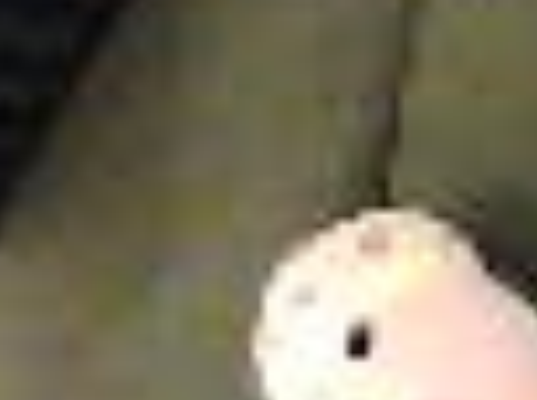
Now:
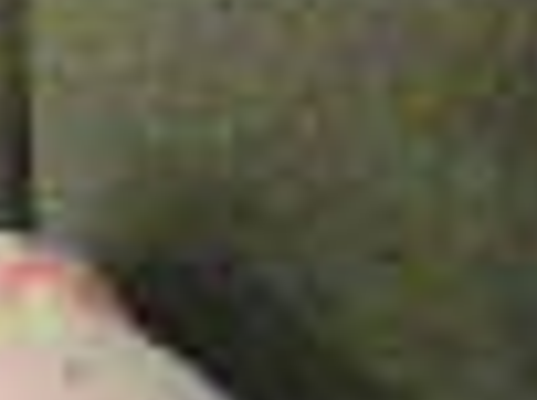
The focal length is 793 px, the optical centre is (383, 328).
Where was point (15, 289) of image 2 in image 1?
[447, 245]
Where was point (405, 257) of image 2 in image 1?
out of view
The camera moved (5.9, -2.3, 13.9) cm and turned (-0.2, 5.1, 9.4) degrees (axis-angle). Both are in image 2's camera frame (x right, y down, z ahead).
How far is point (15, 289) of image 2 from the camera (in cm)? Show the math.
In image 1: (447, 245)
Lens distortion: too large to triangulate
Depth by eye ~ 13.4 cm
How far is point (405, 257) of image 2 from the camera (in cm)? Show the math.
In image 1: out of view, so can't triangulate
Depth by eye ~ 15.7 cm
